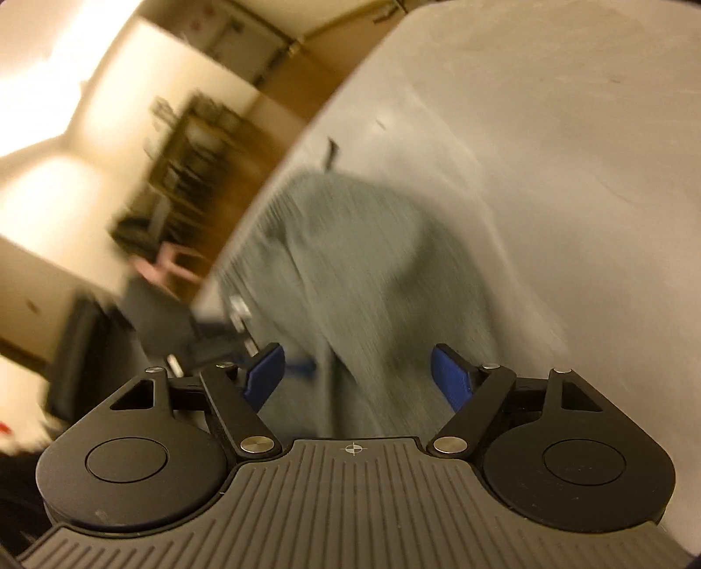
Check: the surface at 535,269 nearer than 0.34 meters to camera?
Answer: Yes
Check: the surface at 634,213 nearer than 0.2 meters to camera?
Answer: Yes
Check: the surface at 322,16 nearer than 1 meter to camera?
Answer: No
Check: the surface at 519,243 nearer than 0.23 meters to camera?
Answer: Yes
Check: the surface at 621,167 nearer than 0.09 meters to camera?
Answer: No
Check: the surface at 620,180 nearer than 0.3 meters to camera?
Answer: Yes
